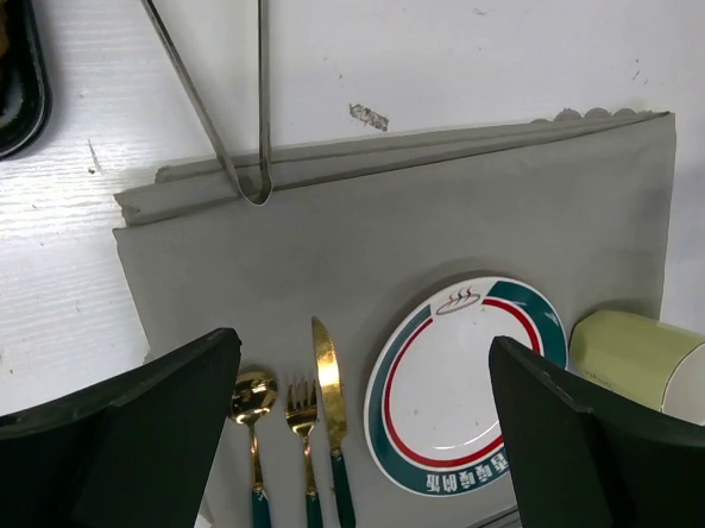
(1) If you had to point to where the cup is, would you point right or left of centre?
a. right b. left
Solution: a.
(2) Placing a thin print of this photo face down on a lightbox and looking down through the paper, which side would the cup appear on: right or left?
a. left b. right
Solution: a.
